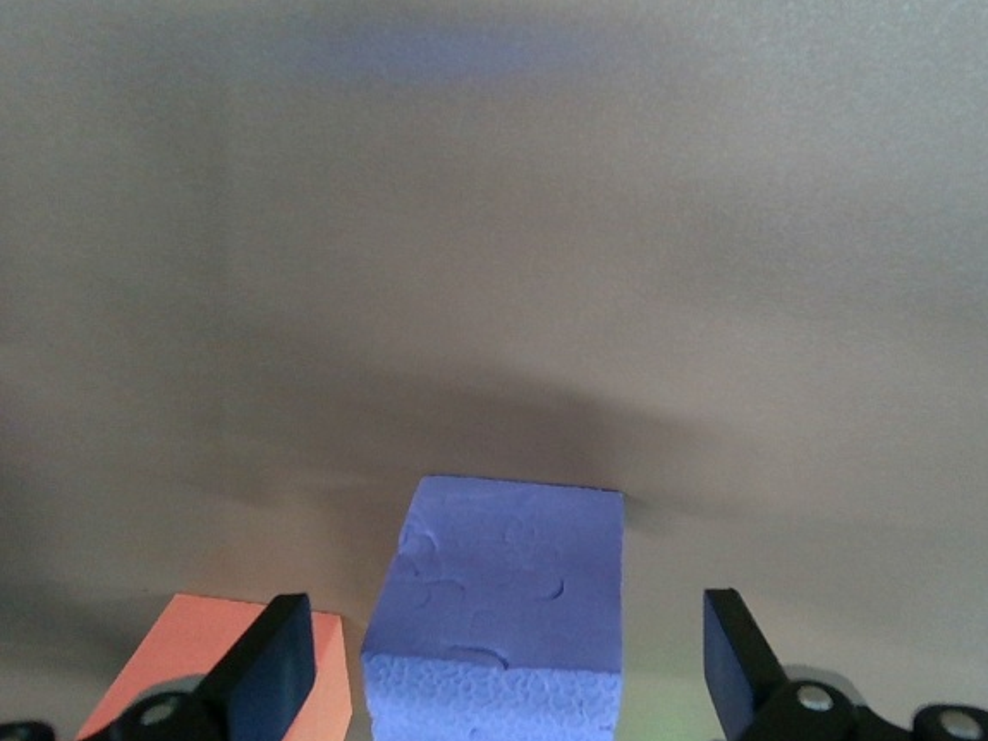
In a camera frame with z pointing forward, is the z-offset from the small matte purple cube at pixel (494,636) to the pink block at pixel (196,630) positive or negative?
positive
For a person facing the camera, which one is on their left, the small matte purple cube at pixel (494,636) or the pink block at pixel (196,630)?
the small matte purple cube
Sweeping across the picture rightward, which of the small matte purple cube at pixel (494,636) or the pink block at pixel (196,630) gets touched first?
the pink block
